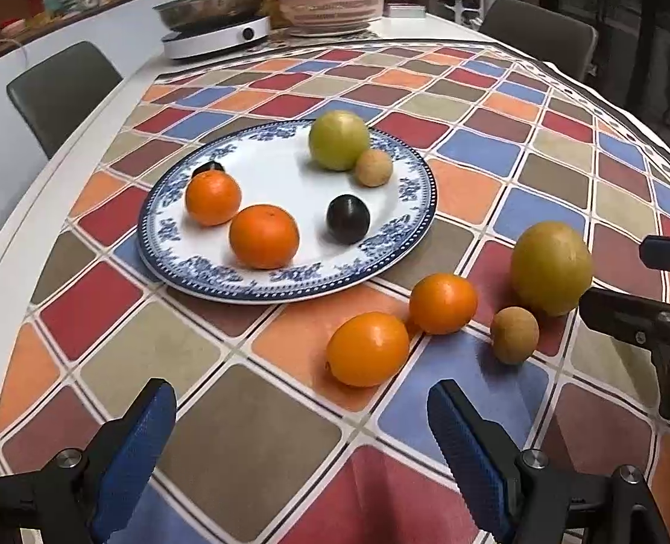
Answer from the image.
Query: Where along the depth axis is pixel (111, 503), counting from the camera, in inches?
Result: around 2.3 in
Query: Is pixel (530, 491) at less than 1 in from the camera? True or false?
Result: false
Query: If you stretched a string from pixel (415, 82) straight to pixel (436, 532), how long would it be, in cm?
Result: around 49.1 cm
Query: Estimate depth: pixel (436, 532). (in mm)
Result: around 120 mm
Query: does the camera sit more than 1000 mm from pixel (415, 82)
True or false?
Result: false
